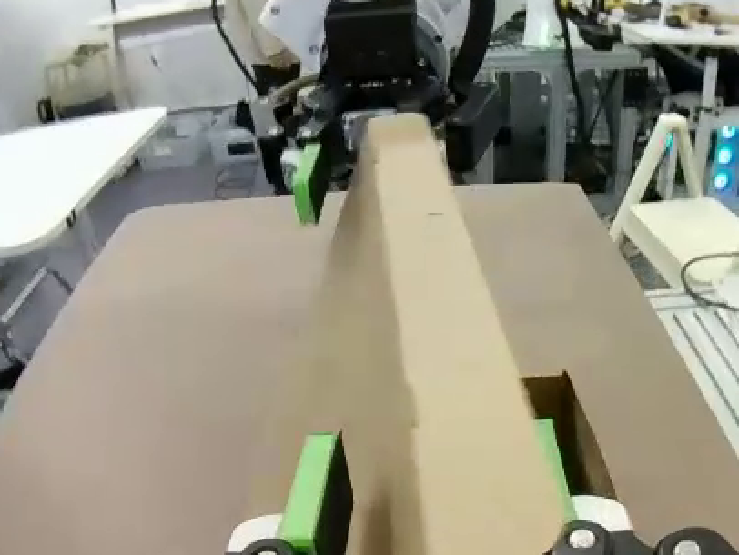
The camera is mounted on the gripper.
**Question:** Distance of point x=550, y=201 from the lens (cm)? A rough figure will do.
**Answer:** 78 centimeters

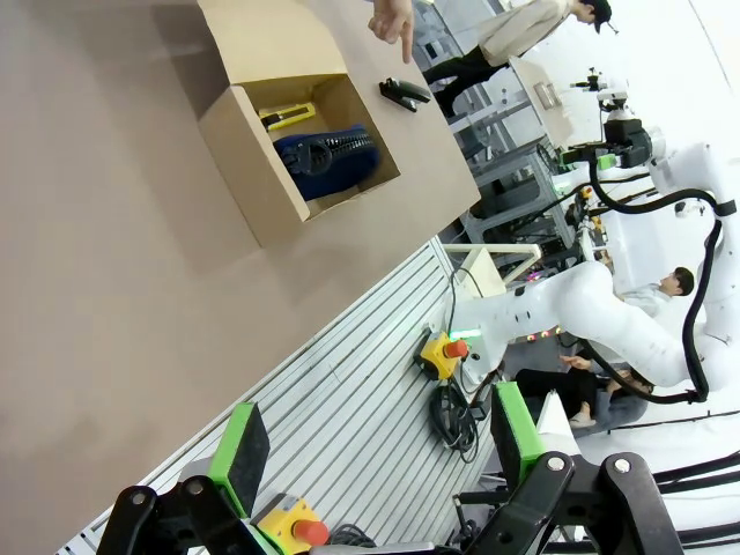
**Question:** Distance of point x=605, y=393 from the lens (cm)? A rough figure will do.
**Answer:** 239 centimeters

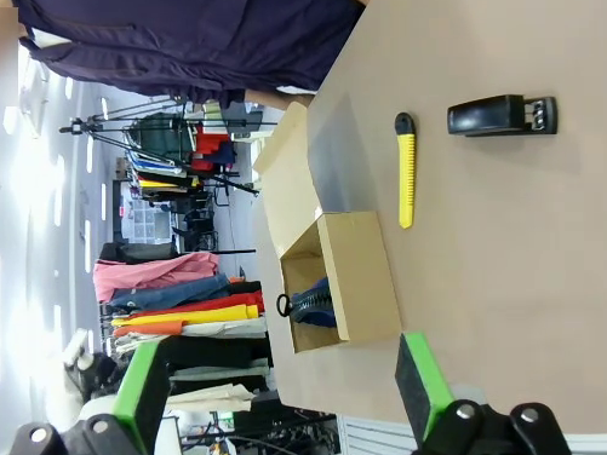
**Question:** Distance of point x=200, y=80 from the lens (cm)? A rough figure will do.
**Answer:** 79 centimeters

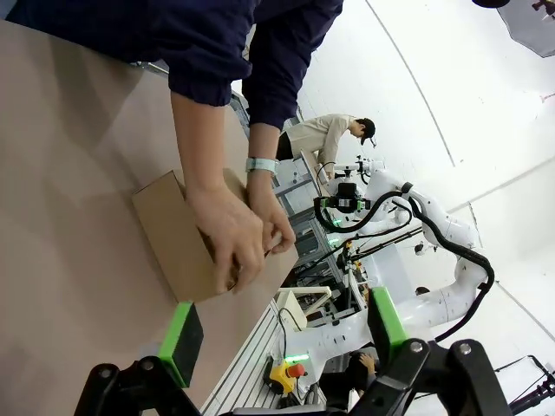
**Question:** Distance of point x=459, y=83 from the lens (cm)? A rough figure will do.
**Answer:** 343 centimeters

